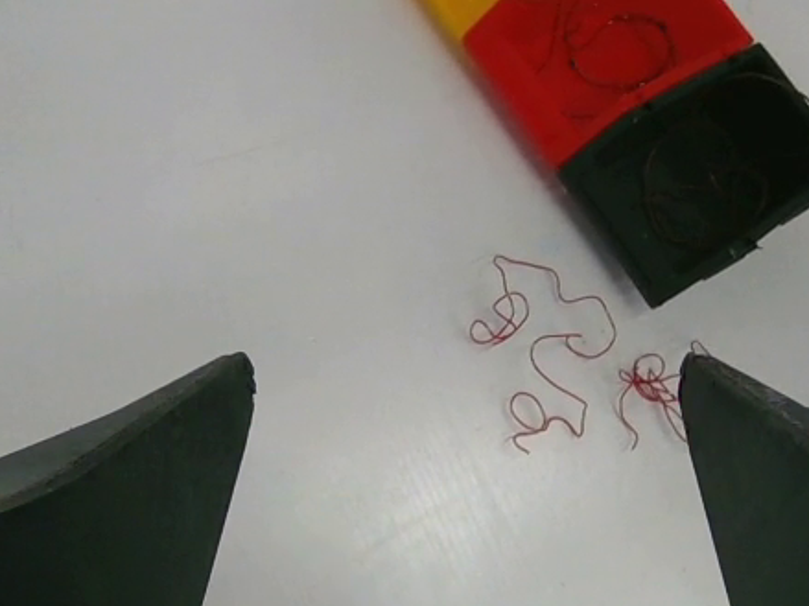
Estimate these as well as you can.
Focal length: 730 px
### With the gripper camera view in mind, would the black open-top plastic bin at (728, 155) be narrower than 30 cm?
Yep

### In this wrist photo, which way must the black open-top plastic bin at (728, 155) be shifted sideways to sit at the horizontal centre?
Left

